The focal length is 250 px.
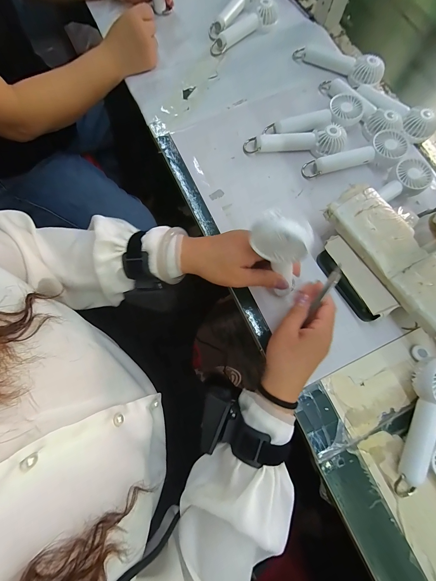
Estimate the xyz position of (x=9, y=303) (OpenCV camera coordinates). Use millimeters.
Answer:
(-157, 10, 191)

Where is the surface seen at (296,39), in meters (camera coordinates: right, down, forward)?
(0.154, -0.491, 0.496)

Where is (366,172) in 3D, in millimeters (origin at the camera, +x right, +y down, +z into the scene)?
(248, -197, 422)

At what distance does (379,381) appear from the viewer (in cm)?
33.2

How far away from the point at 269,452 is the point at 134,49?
637 millimetres

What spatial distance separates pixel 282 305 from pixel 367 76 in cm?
46.2

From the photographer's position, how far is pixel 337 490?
29.9cm

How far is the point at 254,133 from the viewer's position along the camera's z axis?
438mm

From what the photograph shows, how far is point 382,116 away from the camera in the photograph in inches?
16.67

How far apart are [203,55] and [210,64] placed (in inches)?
1.10

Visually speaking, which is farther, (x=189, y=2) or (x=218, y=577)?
(x=189, y=2)

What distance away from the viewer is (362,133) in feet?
1.470

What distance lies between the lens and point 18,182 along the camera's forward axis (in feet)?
1.804

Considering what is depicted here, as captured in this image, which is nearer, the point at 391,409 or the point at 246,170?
the point at 391,409

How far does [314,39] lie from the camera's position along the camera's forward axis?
1.619 ft

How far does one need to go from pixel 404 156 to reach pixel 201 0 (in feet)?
1.704

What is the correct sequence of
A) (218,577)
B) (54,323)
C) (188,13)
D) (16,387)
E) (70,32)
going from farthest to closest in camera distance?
1. (70,32)
2. (188,13)
3. (218,577)
4. (54,323)
5. (16,387)

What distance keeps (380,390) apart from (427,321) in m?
0.105

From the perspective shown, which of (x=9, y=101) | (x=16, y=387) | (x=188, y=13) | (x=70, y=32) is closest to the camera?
(x=16, y=387)

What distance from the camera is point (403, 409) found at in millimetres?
325

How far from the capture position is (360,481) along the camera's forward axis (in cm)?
30.0

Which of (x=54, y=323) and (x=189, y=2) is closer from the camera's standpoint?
(x=54, y=323)

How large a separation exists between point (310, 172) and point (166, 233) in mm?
268
